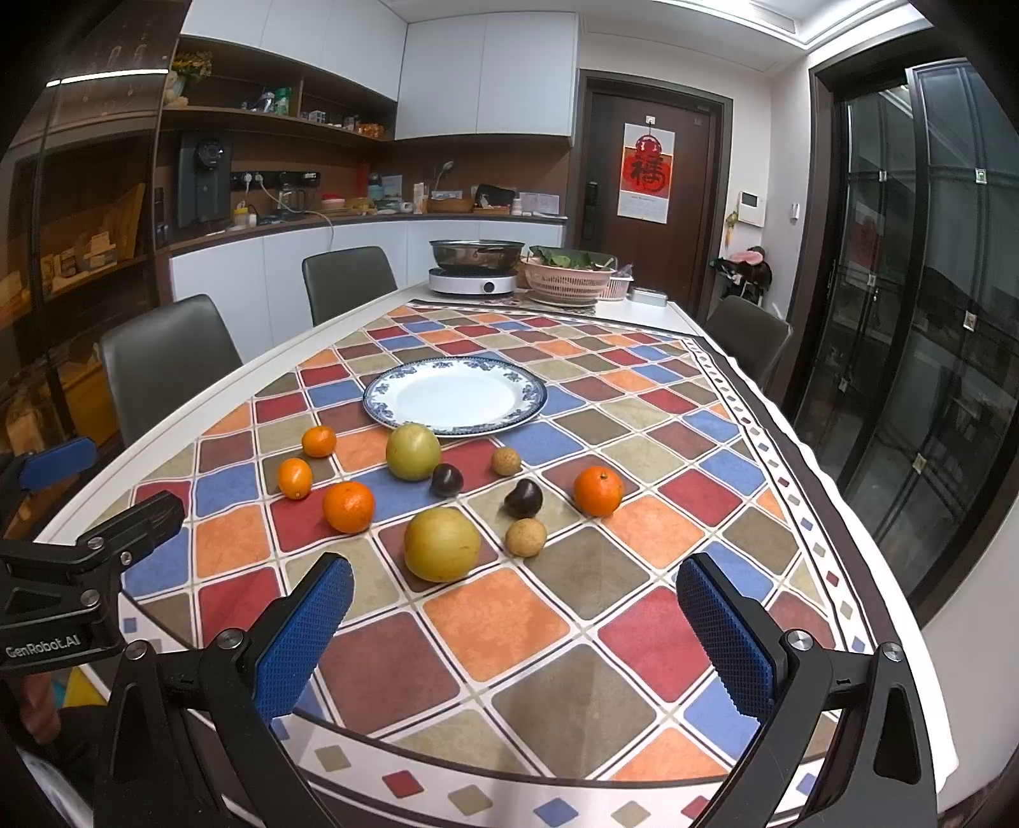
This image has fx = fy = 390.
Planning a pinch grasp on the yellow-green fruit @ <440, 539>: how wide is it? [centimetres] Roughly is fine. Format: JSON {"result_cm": 5}
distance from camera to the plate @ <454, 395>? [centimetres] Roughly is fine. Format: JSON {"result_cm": 47}
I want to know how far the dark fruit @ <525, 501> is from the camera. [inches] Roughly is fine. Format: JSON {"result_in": 11}
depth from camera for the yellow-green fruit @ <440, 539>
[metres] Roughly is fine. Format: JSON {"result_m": 0.22}
